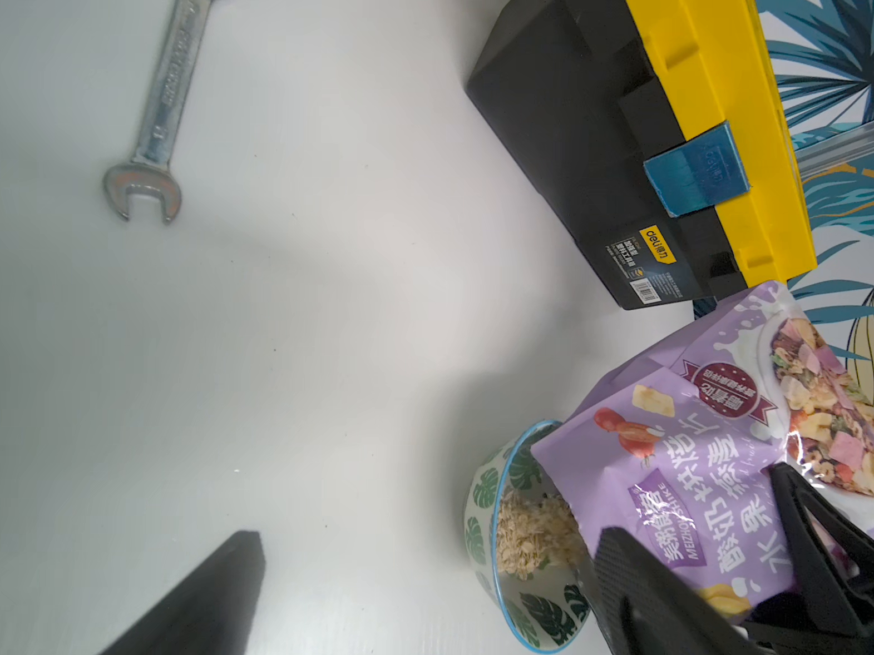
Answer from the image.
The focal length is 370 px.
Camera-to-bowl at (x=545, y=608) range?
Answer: 9.4 in
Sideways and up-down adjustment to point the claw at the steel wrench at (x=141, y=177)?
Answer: 4.8 in left / 2.8 in up
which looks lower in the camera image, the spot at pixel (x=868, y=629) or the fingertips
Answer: the spot at pixel (x=868, y=629)
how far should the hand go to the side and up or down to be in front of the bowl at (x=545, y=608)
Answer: 2.9 in right / 6.5 in down
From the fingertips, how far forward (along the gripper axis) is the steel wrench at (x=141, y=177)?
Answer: 4.3 in
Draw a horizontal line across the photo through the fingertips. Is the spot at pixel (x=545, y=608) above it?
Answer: no
